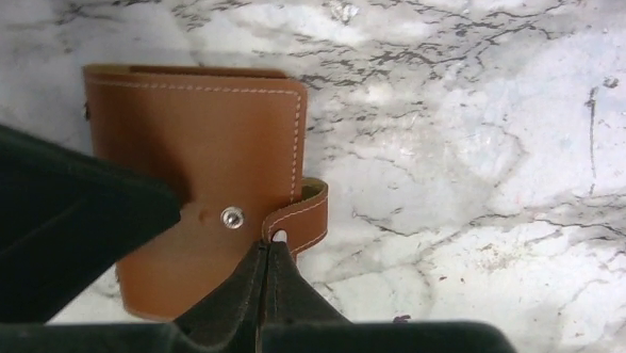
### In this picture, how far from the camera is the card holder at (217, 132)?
about 14.5 cm

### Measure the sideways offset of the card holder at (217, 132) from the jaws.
left: 1.9 cm

